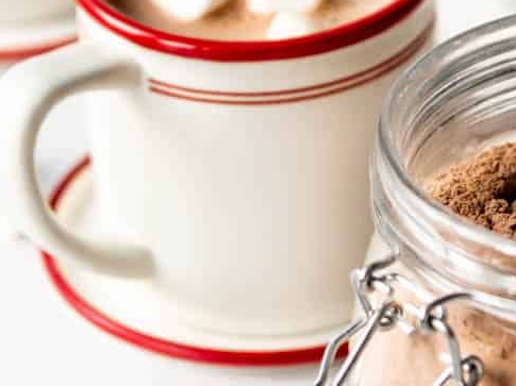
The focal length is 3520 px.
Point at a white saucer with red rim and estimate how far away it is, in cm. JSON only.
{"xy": [147, 303], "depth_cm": 75.2}
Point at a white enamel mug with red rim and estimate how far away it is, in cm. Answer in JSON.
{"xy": [221, 127], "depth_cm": 71.6}
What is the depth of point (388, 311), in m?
0.65
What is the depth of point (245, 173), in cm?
72.2
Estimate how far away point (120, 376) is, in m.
0.74
